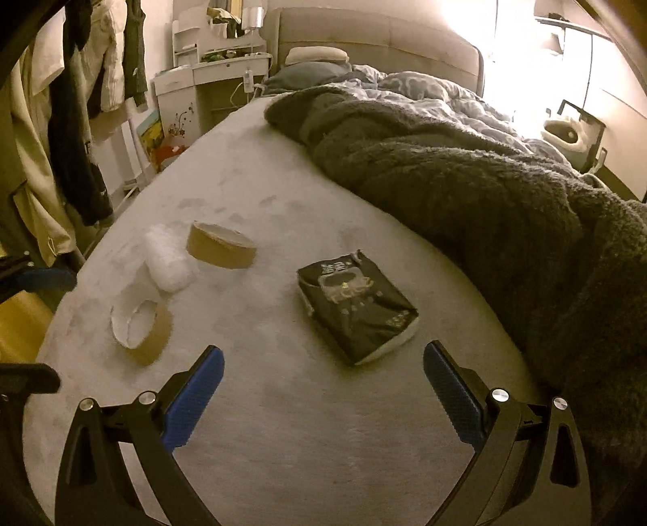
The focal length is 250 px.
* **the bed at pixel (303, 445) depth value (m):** 0.104
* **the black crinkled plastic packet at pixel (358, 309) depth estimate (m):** 0.144
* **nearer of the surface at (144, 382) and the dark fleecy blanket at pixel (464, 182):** surface at (144, 382)
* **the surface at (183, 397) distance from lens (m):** 0.069
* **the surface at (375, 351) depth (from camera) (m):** 0.130
